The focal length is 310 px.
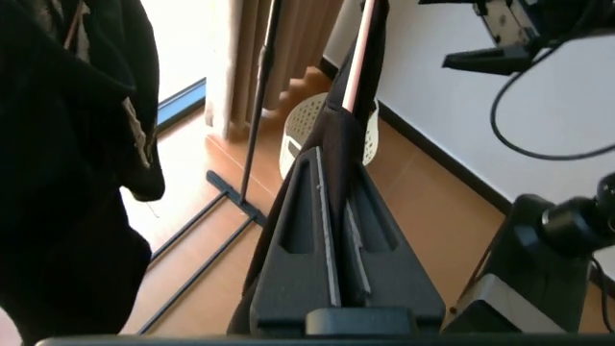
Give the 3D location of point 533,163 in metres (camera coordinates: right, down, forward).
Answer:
(1.064, -0.040, 1.428)

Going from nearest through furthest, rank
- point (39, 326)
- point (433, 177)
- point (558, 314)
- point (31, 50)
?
point (31, 50) < point (39, 326) < point (558, 314) < point (433, 177)

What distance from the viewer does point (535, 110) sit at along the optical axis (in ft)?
4.26

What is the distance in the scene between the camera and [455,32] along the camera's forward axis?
4.363ft

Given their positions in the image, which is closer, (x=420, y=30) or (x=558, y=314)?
(x=558, y=314)

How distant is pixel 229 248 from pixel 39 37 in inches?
43.19

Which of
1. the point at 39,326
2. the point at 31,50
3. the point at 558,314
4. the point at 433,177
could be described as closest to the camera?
the point at 31,50

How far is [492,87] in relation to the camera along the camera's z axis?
1.35 m

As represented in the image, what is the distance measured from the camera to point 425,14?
4.493ft

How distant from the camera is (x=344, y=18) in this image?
1603mm

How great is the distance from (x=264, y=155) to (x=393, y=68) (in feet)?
2.63

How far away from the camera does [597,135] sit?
1.22 metres

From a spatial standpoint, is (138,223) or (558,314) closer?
(558,314)

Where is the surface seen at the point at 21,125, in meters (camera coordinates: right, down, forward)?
(-0.201, -0.034, 0.220)

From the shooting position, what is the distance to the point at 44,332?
0.34 meters

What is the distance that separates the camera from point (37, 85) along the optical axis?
23.0cm

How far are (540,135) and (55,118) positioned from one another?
165.0 cm

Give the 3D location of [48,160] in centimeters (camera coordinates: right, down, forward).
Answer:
(-19.6, -1.0, 23.6)

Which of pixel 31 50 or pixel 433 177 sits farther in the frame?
pixel 433 177

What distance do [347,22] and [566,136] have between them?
112.3 cm

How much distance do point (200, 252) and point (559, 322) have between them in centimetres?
109.0

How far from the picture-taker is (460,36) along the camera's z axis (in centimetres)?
132.3

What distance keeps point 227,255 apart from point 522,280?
997mm
